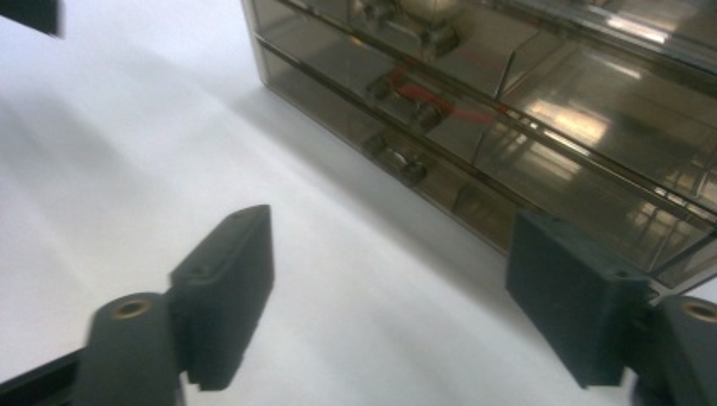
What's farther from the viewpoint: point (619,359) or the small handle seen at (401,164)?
the small handle seen at (401,164)
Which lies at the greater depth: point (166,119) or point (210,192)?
point (166,119)
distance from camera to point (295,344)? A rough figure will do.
6 inches
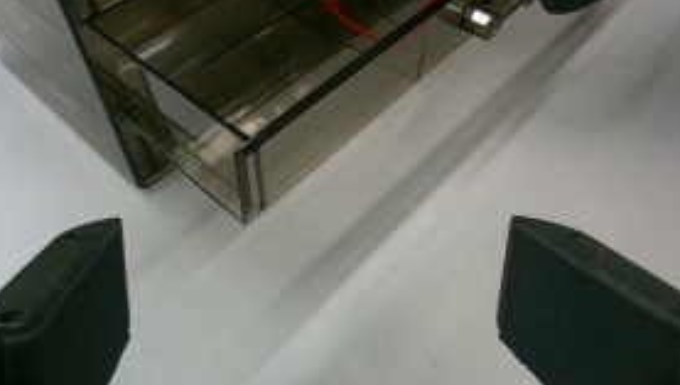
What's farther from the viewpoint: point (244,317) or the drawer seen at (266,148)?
point (244,317)
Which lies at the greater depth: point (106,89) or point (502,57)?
point (502,57)
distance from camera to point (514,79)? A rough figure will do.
10 inches
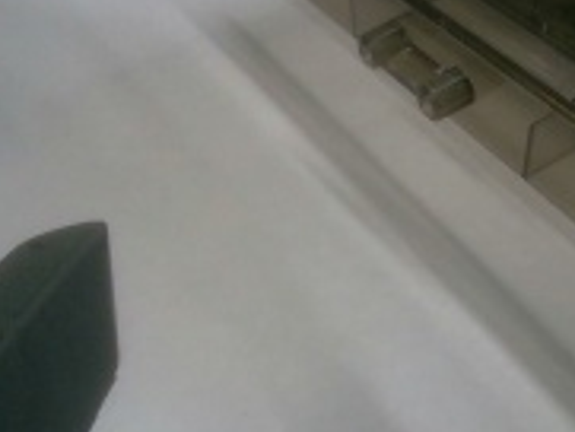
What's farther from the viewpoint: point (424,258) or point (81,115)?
point (81,115)
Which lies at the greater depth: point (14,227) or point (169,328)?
point (14,227)
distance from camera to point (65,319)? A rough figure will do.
3 inches
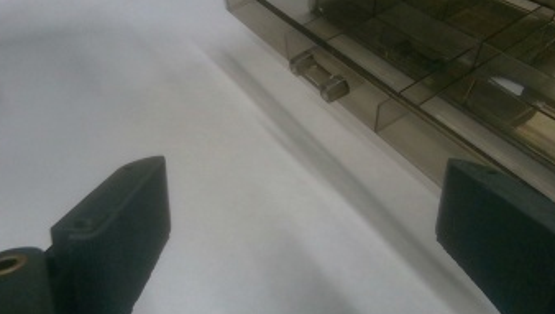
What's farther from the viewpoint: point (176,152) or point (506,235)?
point (176,152)
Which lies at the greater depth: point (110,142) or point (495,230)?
point (110,142)
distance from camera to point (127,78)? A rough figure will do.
10 inches
